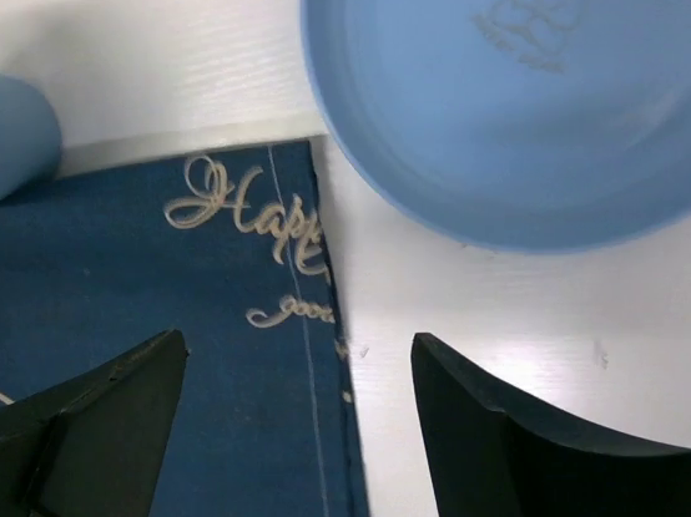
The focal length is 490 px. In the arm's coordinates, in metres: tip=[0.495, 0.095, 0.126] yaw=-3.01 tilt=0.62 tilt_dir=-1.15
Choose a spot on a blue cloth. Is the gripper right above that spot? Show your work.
Blue cloth: at (31, 288)
Spot straight below the gripper: (347, 260)
Offset right in the image ≈ -0.186 m
Offset up in the image ≈ -0.024 m
Image right, in the arm's axes = (cos(yaw), sin(yaw)) = (cos(-3.01), sin(-3.01)) = (-0.991, -0.131)
Image up, in the arm's axes = (-sin(yaw), cos(yaw)) = (0.131, -0.991)
Move = offset right × image right + offset up × image up = -0.186 × (-0.991, -0.131) + (-0.024) × (0.131, -0.991) = (0.181, 0.048) m
Target = tip + move = (0.495, 0.095) + (0.181, 0.048) = (0.676, 0.143) m
Distance to move = √(0.181² + 0.048²) = 0.187 m
Lined up (within 0.02 m)? 0.187 ≥ 0.02, so no
